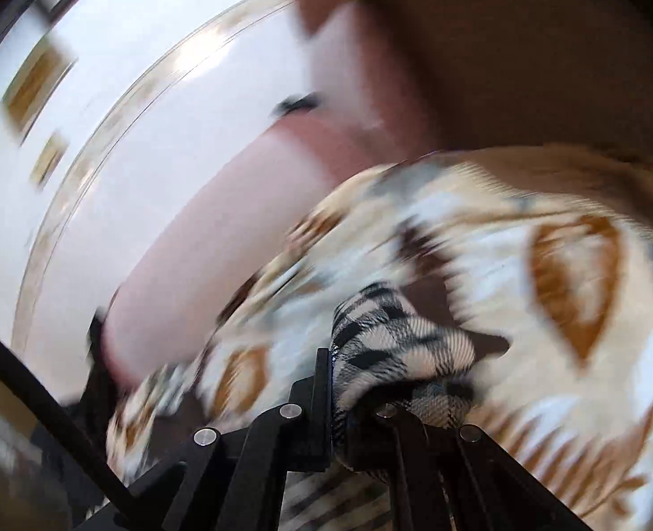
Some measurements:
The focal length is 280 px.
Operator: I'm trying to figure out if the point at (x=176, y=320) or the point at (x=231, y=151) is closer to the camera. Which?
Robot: Between the point at (x=176, y=320) and the point at (x=231, y=151), the one that comes first in depth is the point at (x=176, y=320).
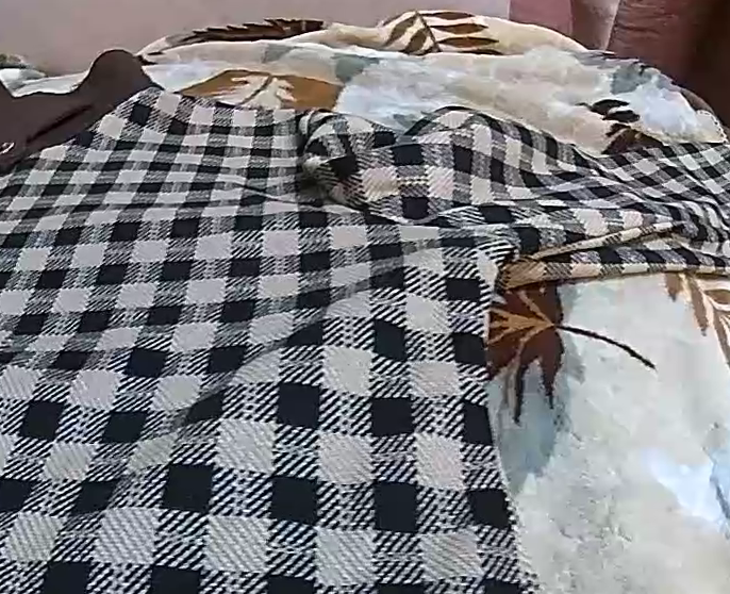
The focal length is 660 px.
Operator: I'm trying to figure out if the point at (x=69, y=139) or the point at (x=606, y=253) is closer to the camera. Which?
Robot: Between the point at (x=69, y=139) and the point at (x=606, y=253), the one that comes first in depth is the point at (x=606, y=253).
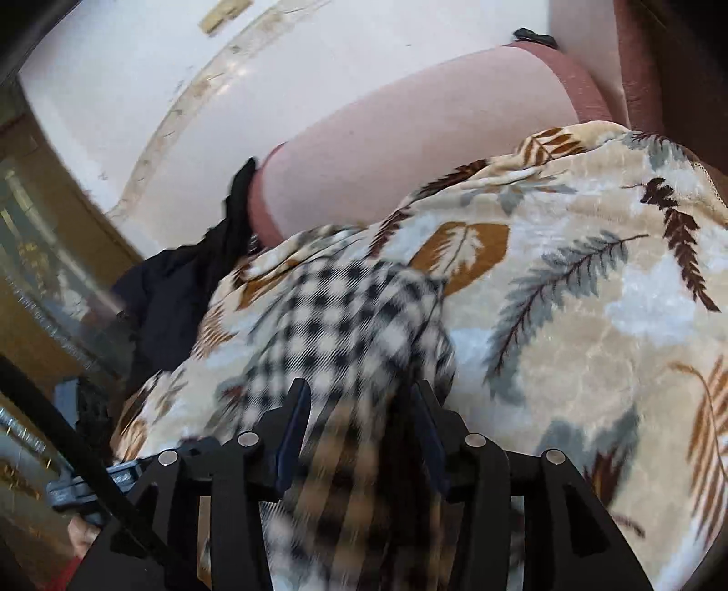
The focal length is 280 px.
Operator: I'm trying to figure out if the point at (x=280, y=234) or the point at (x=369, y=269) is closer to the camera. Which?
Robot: Between the point at (x=280, y=234) and the point at (x=369, y=269), the one that comes first in depth is the point at (x=369, y=269).
